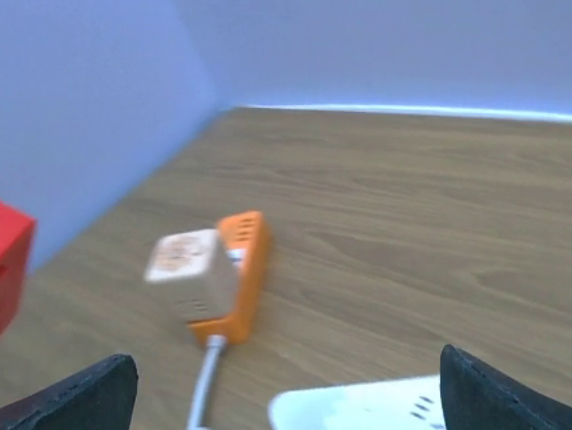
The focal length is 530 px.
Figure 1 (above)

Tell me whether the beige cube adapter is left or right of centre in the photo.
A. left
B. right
A
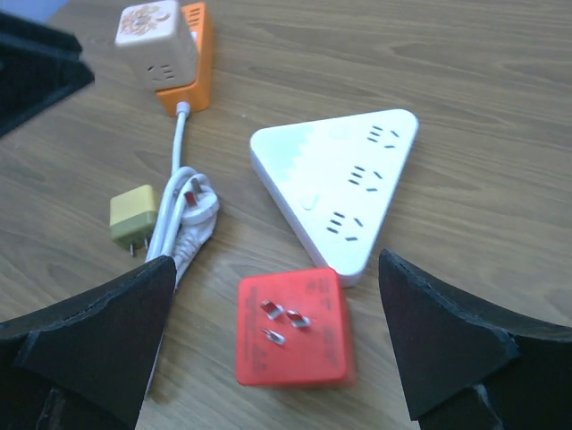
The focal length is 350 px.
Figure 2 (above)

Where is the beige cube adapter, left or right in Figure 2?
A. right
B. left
B
